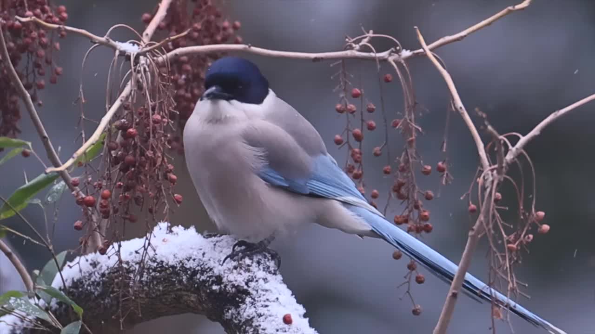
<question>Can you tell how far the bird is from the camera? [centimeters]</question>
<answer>Around 84.5 centimetres.</answer>
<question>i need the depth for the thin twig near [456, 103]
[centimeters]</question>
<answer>Around 68.4 centimetres.</answer>
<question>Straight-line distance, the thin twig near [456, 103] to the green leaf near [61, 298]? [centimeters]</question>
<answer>Around 29.4 centimetres.</answer>
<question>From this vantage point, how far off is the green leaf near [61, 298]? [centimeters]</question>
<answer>Around 74.2 centimetres.</answer>
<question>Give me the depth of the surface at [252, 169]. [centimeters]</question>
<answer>Around 82.9 centimetres.</answer>
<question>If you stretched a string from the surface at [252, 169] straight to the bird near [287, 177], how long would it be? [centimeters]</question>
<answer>Around 3.1 centimetres.</answer>
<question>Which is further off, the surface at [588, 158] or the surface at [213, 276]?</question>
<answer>The surface at [588, 158].</answer>
